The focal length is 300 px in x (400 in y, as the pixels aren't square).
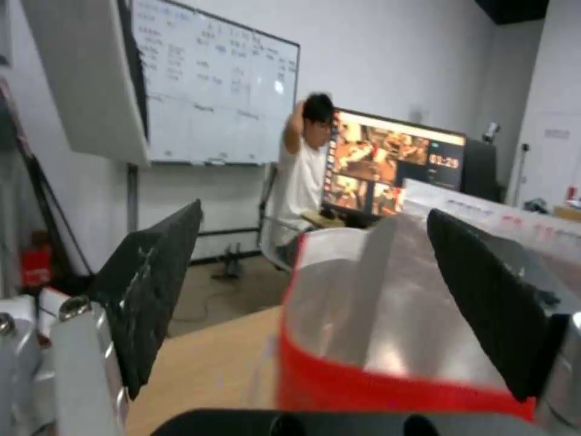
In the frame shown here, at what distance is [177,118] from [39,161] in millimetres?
1004

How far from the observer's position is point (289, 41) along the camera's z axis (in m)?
3.148

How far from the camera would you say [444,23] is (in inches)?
192.62

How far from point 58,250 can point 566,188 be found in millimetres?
6229

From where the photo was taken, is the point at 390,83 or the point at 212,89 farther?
the point at 390,83

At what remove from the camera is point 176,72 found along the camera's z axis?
8.157ft

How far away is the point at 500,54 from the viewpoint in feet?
18.245

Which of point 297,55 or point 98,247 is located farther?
point 297,55

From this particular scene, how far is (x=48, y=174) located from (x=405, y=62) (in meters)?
4.470

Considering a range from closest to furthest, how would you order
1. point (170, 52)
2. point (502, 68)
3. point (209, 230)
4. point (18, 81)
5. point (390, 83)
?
1. point (18, 81)
2. point (170, 52)
3. point (209, 230)
4. point (390, 83)
5. point (502, 68)

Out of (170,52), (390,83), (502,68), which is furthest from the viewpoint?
(502,68)

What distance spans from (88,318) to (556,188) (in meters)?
6.047

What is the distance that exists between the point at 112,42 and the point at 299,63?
2452 mm

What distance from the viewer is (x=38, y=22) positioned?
1202 millimetres

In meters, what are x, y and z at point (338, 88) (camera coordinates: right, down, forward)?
(0.620, -1.239, 3.757)

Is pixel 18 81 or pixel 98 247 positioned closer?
pixel 18 81

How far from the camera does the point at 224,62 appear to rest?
9.013 feet

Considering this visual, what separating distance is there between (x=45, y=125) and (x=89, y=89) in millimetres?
1186

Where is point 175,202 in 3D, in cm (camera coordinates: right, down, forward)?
(-107.9, -11.4, 279.1)

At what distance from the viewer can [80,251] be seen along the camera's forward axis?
2.368 m

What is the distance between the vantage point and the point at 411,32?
4397mm

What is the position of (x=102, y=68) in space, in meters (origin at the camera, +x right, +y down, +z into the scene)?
(-0.786, -0.471, 1.229)

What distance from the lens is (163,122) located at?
249.3 centimetres
